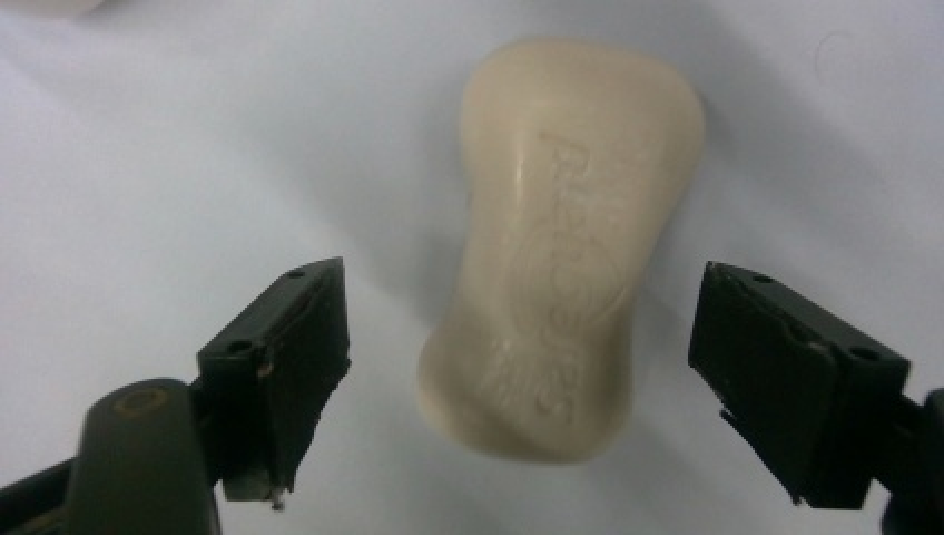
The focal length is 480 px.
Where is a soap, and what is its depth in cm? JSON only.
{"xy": [582, 132], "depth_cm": 9.1}
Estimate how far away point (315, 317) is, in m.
0.083
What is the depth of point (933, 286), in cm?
12.9
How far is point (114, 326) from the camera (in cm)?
13.4
